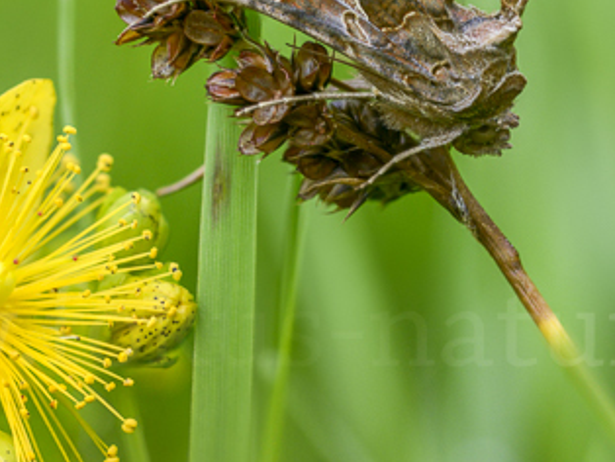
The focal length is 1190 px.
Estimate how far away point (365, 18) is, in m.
0.053
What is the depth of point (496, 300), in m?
0.085
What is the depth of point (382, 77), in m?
0.054
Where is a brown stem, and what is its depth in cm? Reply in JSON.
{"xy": [480, 230], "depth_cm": 5.4}
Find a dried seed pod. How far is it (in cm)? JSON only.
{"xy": [175, 22], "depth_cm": 5.5}
